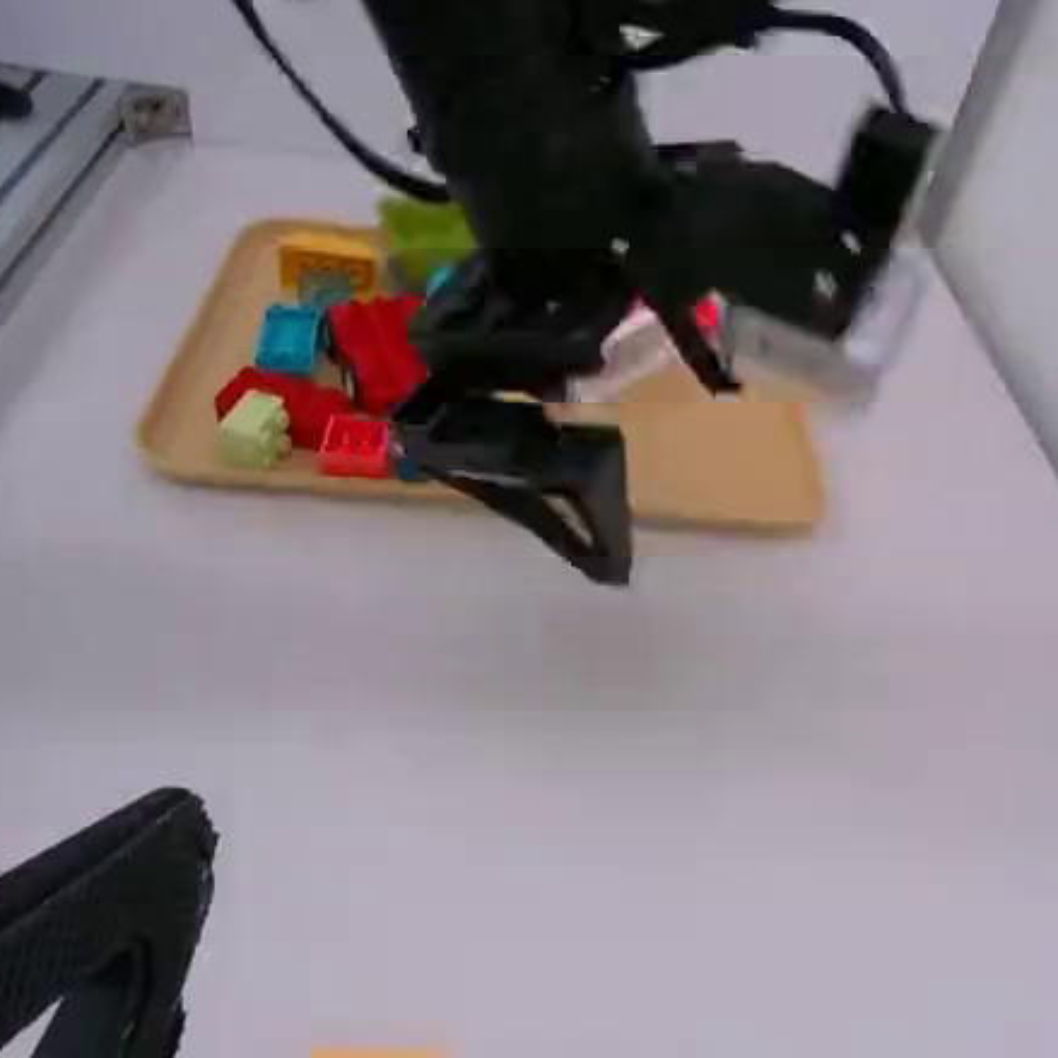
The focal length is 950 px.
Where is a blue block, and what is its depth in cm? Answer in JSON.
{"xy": [290, 328], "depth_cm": 55.6}
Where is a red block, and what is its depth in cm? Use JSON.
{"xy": [355, 449], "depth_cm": 49.2}
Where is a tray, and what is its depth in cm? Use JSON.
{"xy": [731, 466], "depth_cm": 57.5}
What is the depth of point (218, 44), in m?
0.708
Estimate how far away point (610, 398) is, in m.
0.600
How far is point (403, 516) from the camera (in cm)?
49.7
